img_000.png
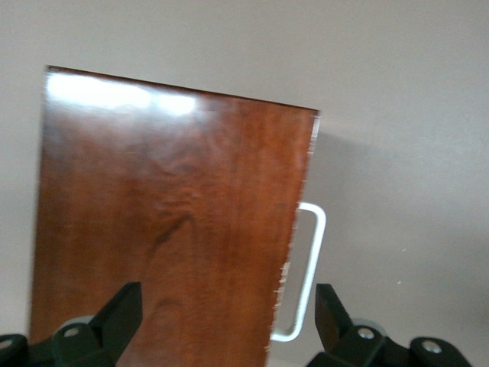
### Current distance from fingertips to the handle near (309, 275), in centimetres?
Around 19.2 cm to the handle near (309, 275).

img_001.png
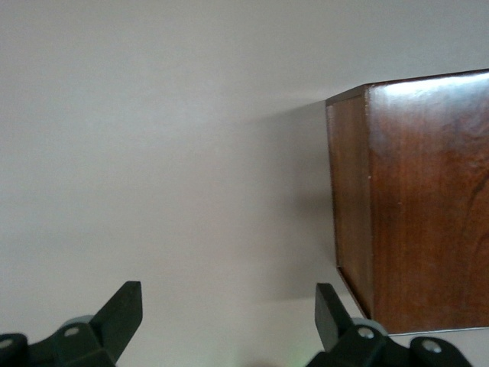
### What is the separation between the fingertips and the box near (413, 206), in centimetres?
My estimate: 30.9 cm.

